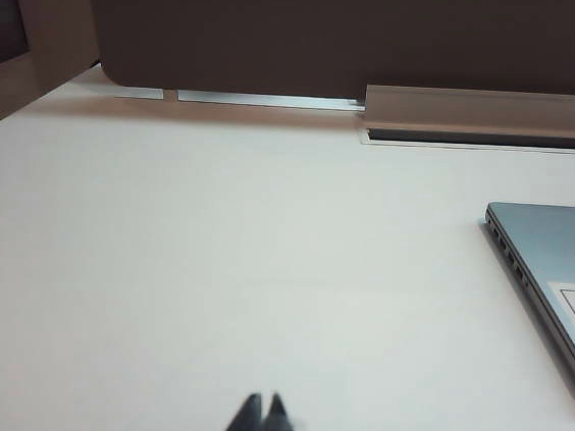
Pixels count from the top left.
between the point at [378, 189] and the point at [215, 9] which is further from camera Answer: The point at [215, 9].
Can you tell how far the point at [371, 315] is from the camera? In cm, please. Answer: Approximately 33.6 centimetres.
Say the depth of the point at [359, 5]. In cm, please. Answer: Approximately 67.0 centimetres.
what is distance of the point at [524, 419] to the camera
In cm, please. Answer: Approximately 26.1 centimetres.
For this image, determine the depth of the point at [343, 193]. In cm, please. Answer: Approximately 50.7 centimetres.
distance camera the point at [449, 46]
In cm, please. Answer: Approximately 69.4 centimetres.
